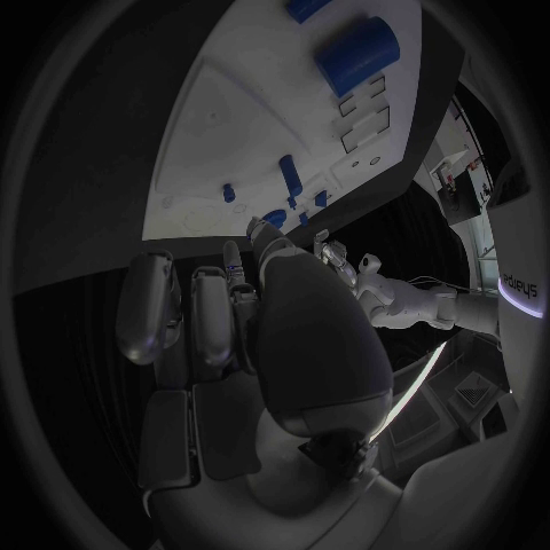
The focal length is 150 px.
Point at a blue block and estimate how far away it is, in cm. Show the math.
Location: (291, 177)
Endpoints: (284, 156), (297, 195)
Apparent size = sqrt((297 - 284)**2 + (195 - 156)**2) = 41 px
Real size ~ 4.1 cm
Depth = focal length * real size / apparent size = 150 * 4.1 / 41 = 15.0 cm
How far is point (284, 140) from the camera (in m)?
0.135
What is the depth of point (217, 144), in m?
0.110
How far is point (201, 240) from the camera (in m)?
0.293
